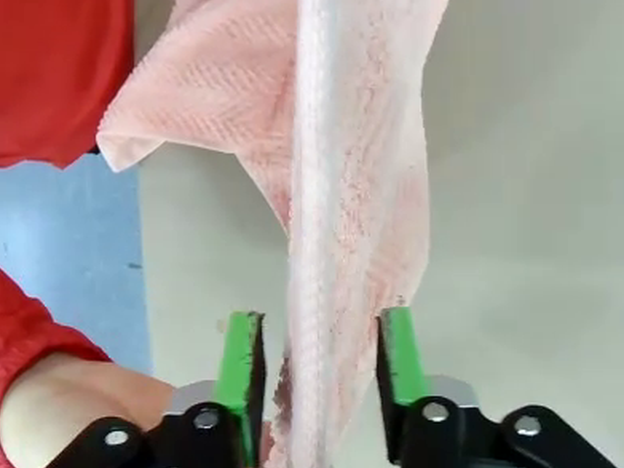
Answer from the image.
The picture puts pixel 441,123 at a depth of 48 centimetres.
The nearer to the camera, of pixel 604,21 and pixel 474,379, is pixel 604,21.
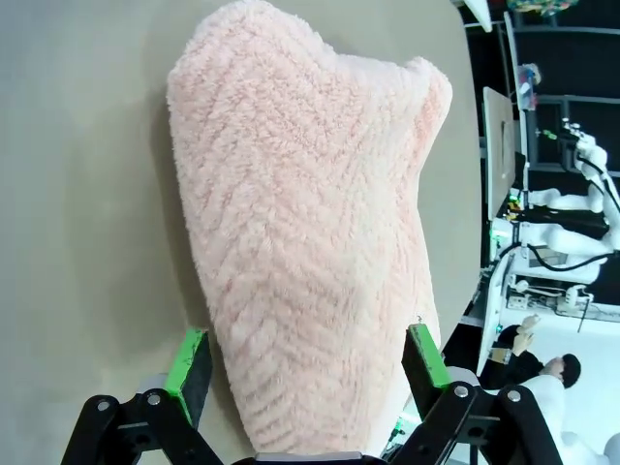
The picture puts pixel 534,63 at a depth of 297 centimetres.
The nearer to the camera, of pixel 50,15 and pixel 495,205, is pixel 50,15.
